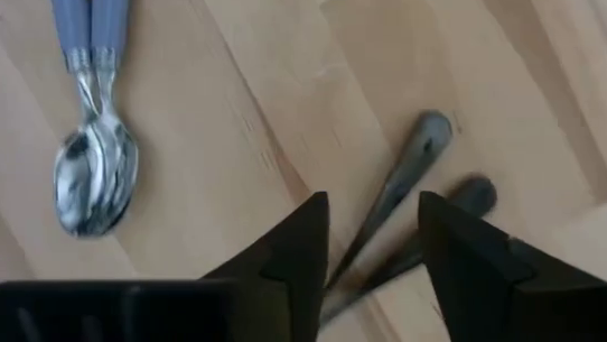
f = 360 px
<question>What's the horizontal offset of the spoons at x=94, y=167 from the tool tip in this view? A rough figure will do.</question>
<answer>The sideways correction needed to align the end effector with the spoons at x=94, y=167 is 120 mm to the left.</answer>
<question>Along the approach direction, how far is the spoons at x=94, y=167 past the fingertips? A rough figure will do.</question>
<answer>The along-axis distance from the fingertips to the spoons at x=94, y=167 works out to 46 mm.</answer>
